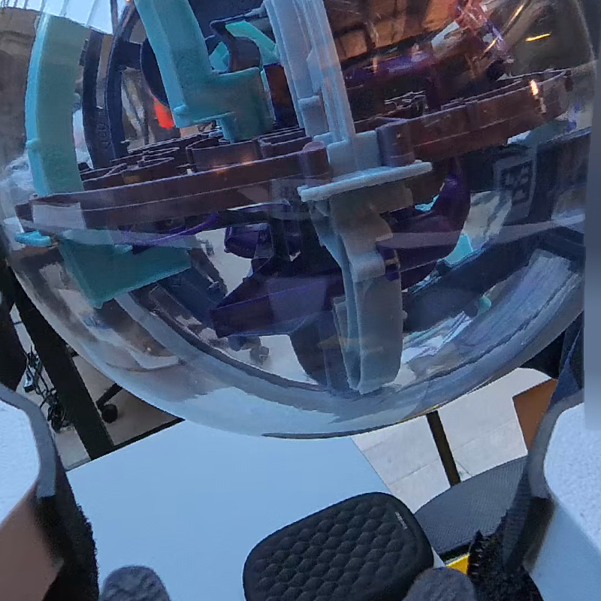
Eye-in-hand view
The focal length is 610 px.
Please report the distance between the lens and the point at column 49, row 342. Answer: Looks like 1925 mm.
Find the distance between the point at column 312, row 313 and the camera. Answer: Somewhere near 114 mm.
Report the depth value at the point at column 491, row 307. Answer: 118 mm, roughly.
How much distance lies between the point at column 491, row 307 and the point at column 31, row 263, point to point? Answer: I'd say 91 mm.
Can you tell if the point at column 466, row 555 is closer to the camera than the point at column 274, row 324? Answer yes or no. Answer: No
